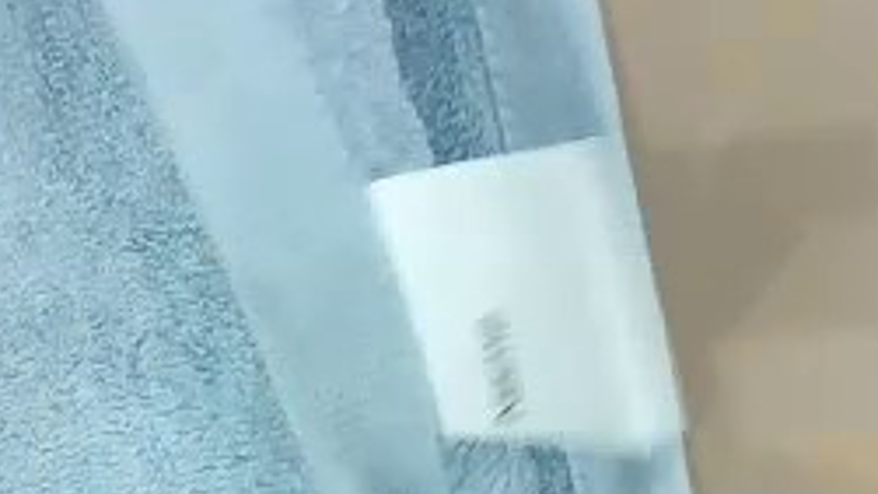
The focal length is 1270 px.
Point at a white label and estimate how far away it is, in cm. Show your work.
Location: (519, 254)
Endpoints: (418, 336), (653, 282)
Size in the image = sqrt((653 - 418)**2 + (336 - 282)**2) = 241 px
Physical size ~ 3.6 cm
Distance from the camera = focal length * physical size / size in the image = 1270 * 3.6 / 241 = 19.0 cm
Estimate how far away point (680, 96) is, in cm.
18.4
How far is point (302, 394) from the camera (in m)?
0.188
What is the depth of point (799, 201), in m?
0.185
